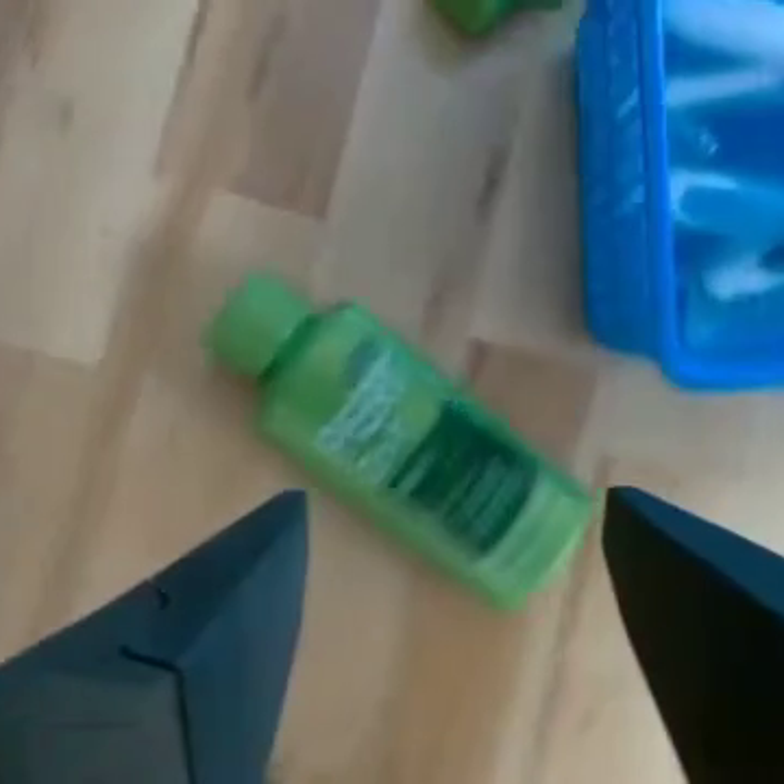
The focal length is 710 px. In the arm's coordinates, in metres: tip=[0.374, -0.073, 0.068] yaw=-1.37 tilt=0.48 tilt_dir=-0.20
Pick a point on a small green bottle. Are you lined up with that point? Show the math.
Small green bottle: at (403, 462)
Spot straight below the gripper: (400, 490)
Offset right in the image ≈ 0.000 m
Offset up in the image ≈ 0.007 m
Image right, in the arm's axes = (cos(yaw), sin(yaw)) = (cos(-1.37), sin(-1.37)) = (0.199, -0.980)
Image up, in the arm's axes = (-sin(yaw), cos(yaw)) = (0.980, 0.199)
Move = offset right · image right + offset up · image up = 0.000 · (0.199, -0.980) + 0.007 · (0.980, 0.199) = (0.007, 0.001) m
New position = tip + move = (0.374, -0.073) + (0.007, 0.001) = (0.381, -0.072) m
Distance to move = √(0.007² + 0.001²) = 0.007 m
Lined up (within 0.02 m)? 0.007 < 0.02, so yes
